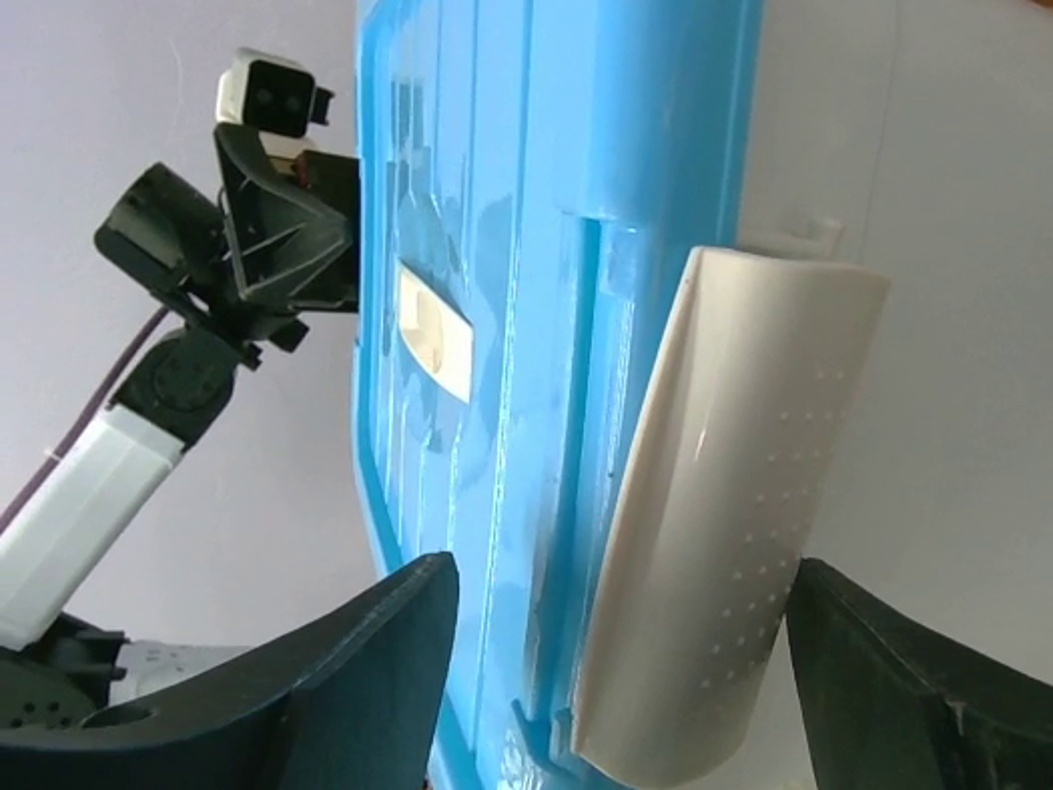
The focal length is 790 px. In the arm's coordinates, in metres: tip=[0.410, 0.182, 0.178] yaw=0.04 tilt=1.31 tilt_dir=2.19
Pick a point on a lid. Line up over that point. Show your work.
Lid: pixel (482, 289)
Going straight down, the gripper lands at: (1002, 560)
Error right in the picture ≈ -0.022 m
Error up in the picture ≈ 0.058 m
Picture right, in the arm's axes = (cos(yaw), sin(yaw)) = (cos(0.04), sin(0.04)) = (0.999, 0.040)
Picture up, in the arm's axes = (-sin(yaw), cos(yaw)) = (-0.040, 0.999)
Move = error right · picture right + error up · picture up = -0.022 · (0.999, 0.040) + 0.058 · (-0.040, 0.999) = (-0.024, 0.057) m
Target = tip + move = (0.410, 0.182) + (-0.024, 0.057) = (0.386, 0.239) m
Length of the move = √((-0.024)² + 0.057²) = 0.062 m
Already lined up (within 0.02 m)? 0.062 ≥ 0.02, so no
